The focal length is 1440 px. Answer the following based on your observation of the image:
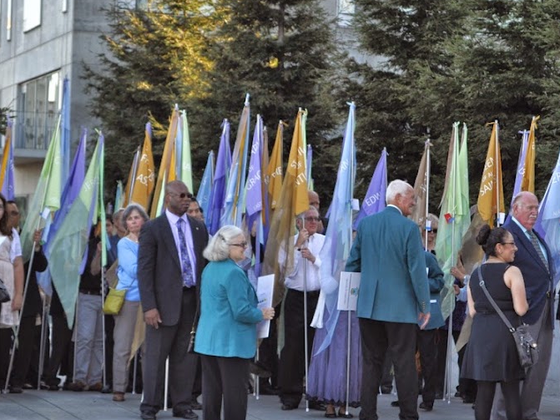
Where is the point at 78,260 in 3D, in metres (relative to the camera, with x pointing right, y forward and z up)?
(-2.21, 16.05, -0.55)

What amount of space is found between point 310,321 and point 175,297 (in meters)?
1.78

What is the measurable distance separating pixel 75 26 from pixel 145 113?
983 cm

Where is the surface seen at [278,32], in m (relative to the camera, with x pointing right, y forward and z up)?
(-0.04, 33.57, 4.12)

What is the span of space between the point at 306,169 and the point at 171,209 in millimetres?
3088

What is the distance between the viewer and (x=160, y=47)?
4013 centimetres

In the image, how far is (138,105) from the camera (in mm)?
40851

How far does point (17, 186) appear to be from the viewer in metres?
56.1

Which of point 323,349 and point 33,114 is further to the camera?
point 33,114

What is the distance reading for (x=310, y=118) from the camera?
3243 cm

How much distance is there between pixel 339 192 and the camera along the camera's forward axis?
46.6 feet

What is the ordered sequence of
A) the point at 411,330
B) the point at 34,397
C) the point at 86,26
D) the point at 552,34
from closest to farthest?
the point at 411,330 → the point at 34,397 → the point at 552,34 → the point at 86,26

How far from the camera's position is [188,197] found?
13213mm

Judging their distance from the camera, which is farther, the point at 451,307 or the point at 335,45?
the point at 335,45

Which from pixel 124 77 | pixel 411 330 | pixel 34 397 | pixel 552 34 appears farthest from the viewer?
pixel 124 77

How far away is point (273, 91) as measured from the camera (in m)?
32.8

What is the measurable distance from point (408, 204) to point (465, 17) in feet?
54.4

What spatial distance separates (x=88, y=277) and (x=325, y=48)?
18.0 m

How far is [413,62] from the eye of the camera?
93.7 ft

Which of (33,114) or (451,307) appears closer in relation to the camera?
(451,307)

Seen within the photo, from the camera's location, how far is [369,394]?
12.3 m

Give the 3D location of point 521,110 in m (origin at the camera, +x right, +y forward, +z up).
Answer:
(4.64, 27.63, 1.91)

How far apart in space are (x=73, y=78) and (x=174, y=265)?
3711 cm
